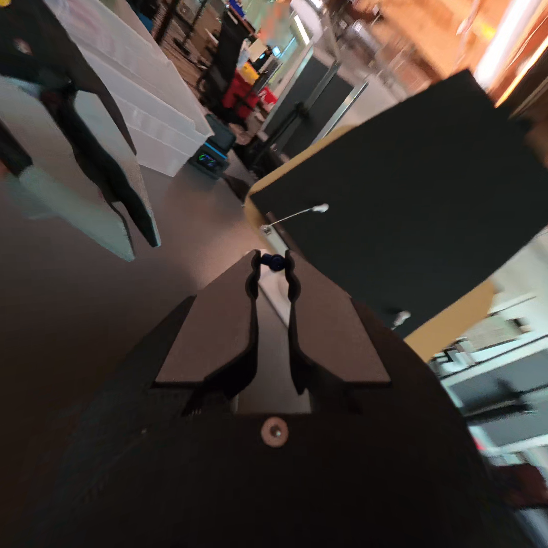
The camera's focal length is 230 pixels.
Input: Say how much deeper the spot at pixel 186,66 sits than the spot at pixel 192,126. Use m. Round it. Digits only.
Output: 3.75
Input: If I drew a straight line from the spot at pixel 63,307 to the spot at pixel 192,126, how long would it be? Use m. Round it. Digits only.
Output: 0.28
Input: distance from camera to the spot at pixel 505,202? Use m. Round it. Digits only.
Output: 0.35
Input: The spot at pixel 316,255 — depth? Use m. Round it. Digits only.
Output: 0.32
Input: Depth of the spot at pixel 26,502 from the viewer? Use m. Round it. Digits only.
Output: 0.12
